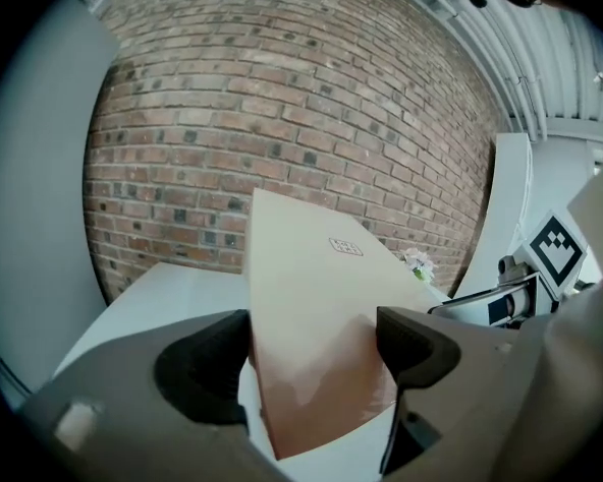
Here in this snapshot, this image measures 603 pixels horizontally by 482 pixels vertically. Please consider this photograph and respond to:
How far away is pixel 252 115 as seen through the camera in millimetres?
348

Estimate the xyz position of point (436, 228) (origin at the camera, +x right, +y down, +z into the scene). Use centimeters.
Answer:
(70.0, -6.3, 63.3)

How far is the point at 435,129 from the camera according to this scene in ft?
1.473

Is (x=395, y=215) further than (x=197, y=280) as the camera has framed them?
Yes

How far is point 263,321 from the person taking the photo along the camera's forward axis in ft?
0.252

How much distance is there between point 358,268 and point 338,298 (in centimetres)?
4.0

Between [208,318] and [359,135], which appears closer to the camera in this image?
[208,318]

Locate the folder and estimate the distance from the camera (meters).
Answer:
(319, 314), 0.093 meters

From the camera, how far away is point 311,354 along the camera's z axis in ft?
0.242

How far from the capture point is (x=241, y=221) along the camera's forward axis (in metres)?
0.448

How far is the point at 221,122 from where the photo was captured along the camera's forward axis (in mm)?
338

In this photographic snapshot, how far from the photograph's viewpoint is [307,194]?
18.12 inches

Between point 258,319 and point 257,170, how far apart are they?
0.424m

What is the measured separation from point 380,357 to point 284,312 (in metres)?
0.071

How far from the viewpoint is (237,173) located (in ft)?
1.310

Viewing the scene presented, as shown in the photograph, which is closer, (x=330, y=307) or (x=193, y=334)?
(x=193, y=334)

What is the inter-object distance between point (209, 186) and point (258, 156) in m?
0.165

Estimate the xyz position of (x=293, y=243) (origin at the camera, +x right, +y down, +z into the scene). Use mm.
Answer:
(-7, 2, 131)
